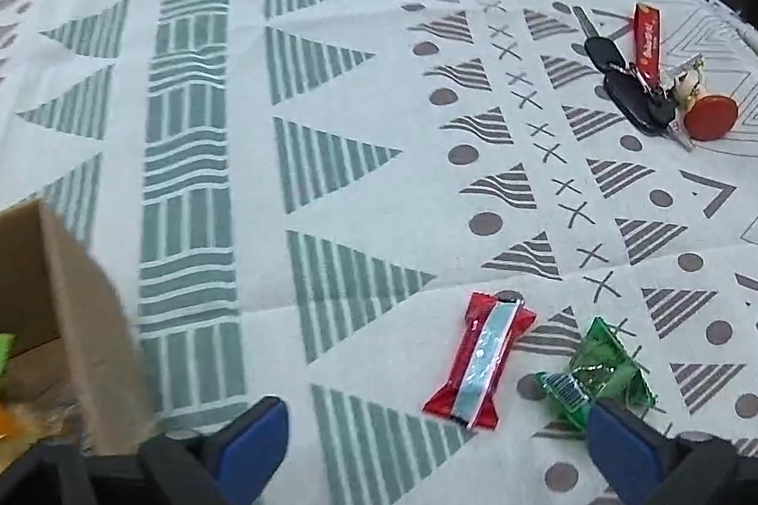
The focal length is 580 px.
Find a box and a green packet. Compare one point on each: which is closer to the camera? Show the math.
Box: at (16, 273), depth ≈ 19.0 cm
Green packet: at (599, 371), depth ≈ 26.1 cm
Compare the depths: 19.0 < 26.1
Answer: box
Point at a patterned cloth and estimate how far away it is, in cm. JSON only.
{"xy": [300, 140], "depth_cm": 32.8}
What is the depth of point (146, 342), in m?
0.26
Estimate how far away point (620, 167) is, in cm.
35.7
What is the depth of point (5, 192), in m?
0.28
